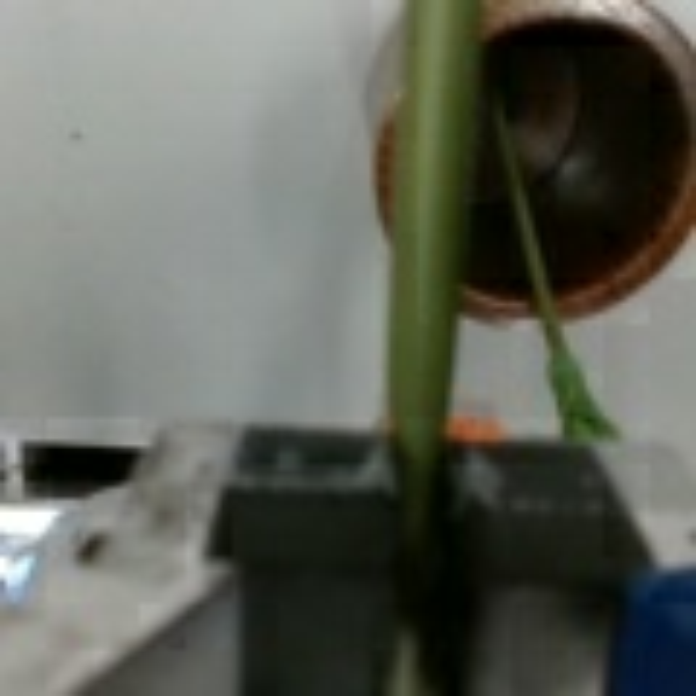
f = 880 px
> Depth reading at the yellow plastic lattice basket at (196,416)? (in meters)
This photo doesn't show any yellow plastic lattice basket.
> How far away does the green flower stem at (426,292) sit from the point where this was shot? (in meters)
0.067 metres
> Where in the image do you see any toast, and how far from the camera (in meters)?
The camera can't see the toast from here.
